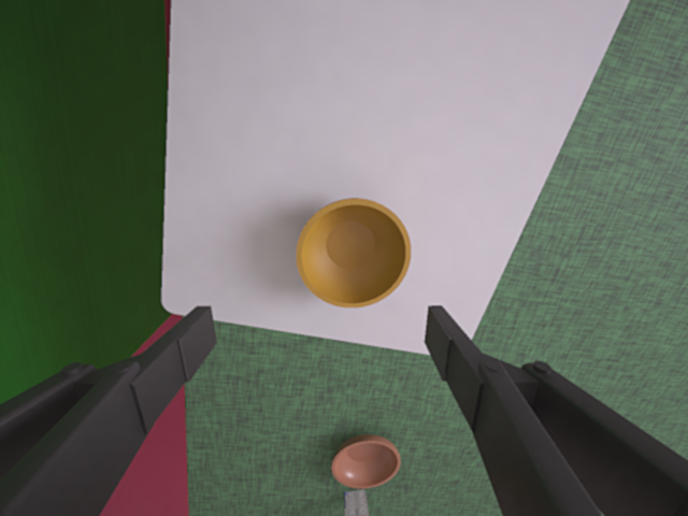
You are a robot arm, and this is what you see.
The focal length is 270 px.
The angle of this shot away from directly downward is 20°.
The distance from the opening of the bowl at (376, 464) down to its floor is 20 mm.
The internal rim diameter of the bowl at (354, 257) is 89 mm.
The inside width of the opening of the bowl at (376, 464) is 80 mm.
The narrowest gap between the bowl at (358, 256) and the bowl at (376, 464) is 195 mm.
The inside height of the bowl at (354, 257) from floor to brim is 33 mm.
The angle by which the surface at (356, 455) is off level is 1°.
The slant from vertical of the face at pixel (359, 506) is 0°.
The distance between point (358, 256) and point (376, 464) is 303 mm.
